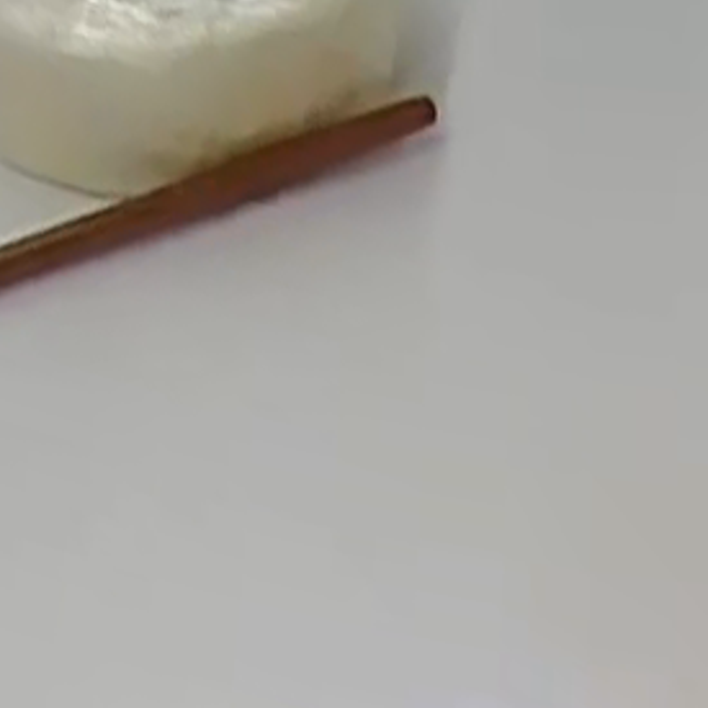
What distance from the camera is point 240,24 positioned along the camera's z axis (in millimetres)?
353

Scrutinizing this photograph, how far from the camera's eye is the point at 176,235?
365 mm

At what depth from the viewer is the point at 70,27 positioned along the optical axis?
352mm

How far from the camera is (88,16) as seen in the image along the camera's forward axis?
0.354m

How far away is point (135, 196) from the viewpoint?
37.3 centimetres

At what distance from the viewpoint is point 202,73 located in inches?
13.87

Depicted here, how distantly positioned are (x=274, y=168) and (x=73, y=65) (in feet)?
0.150

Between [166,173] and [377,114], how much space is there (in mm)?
46

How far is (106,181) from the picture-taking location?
0.372 meters

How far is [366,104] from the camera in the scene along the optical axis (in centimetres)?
37.9

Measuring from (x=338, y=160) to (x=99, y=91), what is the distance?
0.172 feet

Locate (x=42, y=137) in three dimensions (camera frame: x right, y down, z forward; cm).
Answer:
(-6.3, -4.3, 36.7)

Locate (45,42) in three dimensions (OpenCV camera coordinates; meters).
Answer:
(-0.059, -0.060, 0.352)

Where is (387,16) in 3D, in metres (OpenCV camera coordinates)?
(0.007, -0.070, 0.378)

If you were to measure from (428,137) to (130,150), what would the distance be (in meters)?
0.065

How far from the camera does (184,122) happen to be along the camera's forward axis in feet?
1.176
